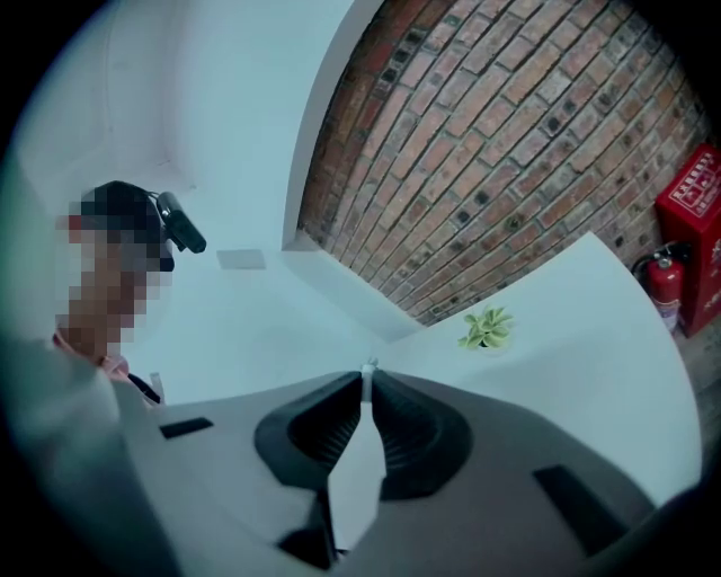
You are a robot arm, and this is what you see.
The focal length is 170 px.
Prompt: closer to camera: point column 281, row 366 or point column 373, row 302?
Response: Point column 281, row 366

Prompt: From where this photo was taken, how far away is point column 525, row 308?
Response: 24.3 cm

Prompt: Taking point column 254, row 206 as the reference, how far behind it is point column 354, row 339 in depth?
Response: 20.4 cm

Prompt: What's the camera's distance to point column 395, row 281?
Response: 73.1 cm

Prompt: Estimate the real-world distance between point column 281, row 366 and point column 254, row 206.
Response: 68.7 cm

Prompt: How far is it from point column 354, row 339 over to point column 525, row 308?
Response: 70.8 cm

